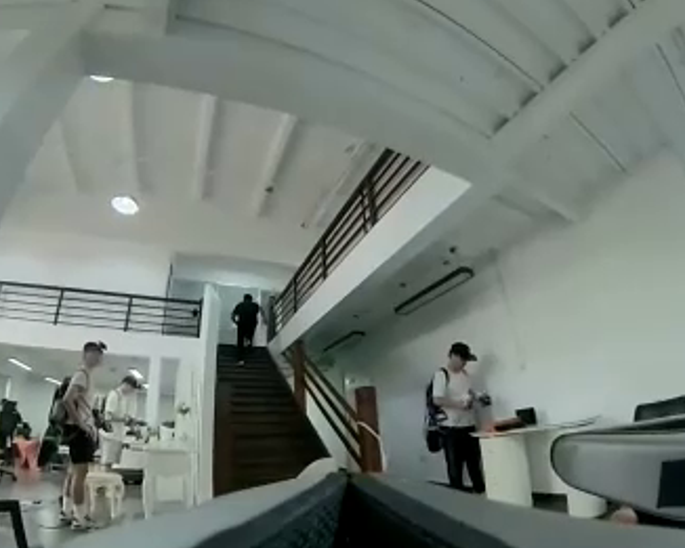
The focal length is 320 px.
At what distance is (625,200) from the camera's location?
207.8 centimetres

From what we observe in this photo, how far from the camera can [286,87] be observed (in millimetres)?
1370

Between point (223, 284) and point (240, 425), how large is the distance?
3.65m

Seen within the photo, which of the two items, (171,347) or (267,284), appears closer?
(171,347)

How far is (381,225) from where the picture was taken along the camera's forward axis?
301.8cm

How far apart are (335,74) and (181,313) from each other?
17.933ft

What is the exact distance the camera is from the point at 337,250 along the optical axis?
417.3 centimetres

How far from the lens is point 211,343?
253.5 cm

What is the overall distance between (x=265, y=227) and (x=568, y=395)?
20.828 ft

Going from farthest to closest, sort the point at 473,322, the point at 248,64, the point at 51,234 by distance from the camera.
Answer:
the point at 51,234 > the point at 473,322 > the point at 248,64

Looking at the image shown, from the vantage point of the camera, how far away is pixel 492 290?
10.415 ft

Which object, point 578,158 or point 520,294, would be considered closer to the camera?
point 578,158

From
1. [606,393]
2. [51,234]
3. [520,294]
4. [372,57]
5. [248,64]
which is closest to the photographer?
[248,64]

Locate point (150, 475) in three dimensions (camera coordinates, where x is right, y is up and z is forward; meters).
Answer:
(-1.578, -1.599, 2.001)

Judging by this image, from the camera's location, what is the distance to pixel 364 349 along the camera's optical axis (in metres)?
5.19

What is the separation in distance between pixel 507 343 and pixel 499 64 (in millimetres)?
2435

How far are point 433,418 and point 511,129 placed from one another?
107.91 inches

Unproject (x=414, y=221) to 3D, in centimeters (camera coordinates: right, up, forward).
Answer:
(58.6, 43.3, 254.8)

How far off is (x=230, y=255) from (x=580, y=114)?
6119 mm

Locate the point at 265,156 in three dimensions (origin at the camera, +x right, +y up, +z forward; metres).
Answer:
(-1.366, 2.145, 5.557)

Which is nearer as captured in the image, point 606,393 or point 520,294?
point 606,393

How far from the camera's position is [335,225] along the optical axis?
4.31m

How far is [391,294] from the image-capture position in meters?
4.01
